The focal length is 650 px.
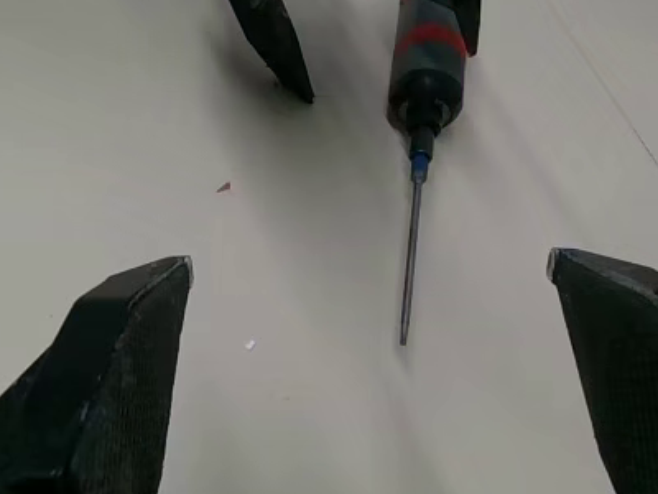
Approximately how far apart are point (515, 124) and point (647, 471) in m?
0.267

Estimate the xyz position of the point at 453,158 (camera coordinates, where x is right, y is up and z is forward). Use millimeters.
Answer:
(58, 41, 299)

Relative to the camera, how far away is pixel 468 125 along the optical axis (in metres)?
0.312

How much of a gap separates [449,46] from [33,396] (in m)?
0.266

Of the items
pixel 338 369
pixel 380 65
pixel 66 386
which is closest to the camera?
pixel 66 386

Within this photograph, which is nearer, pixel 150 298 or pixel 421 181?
pixel 150 298

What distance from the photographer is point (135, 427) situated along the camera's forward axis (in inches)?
2.94

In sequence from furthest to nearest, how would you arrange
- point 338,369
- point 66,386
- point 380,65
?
point 380,65 → point 338,369 → point 66,386

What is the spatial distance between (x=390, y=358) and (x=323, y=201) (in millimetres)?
70

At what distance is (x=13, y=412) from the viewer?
0.204 ft

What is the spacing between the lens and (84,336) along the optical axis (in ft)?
0.231

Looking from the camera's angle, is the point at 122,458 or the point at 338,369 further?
the point at 338,369

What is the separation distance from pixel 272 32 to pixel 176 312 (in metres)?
0.191

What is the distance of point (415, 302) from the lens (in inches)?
10.19

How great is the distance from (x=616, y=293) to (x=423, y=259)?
18.5 centimetres

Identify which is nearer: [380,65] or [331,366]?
[331,366]

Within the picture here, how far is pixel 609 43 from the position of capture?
37.6 centimetres

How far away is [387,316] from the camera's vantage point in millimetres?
253

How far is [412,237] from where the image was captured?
0.883ft

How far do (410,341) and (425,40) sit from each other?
0.450 ft

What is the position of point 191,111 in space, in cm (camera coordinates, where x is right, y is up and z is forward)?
(-5.8, 5.8, 27.1)

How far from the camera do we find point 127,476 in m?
0.071

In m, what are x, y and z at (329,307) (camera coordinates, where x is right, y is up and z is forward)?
(0.000, -0.023, 0.248)
